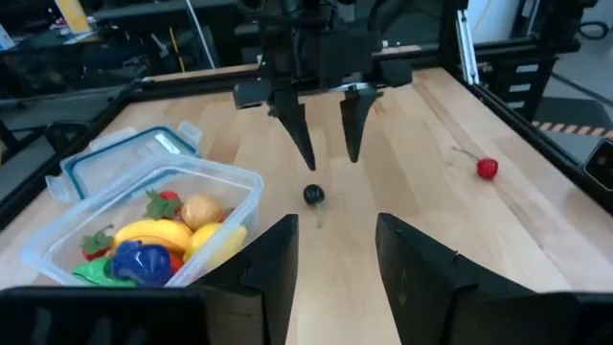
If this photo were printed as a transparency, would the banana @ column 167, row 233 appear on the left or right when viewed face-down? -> right
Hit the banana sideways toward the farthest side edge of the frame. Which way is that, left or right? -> right
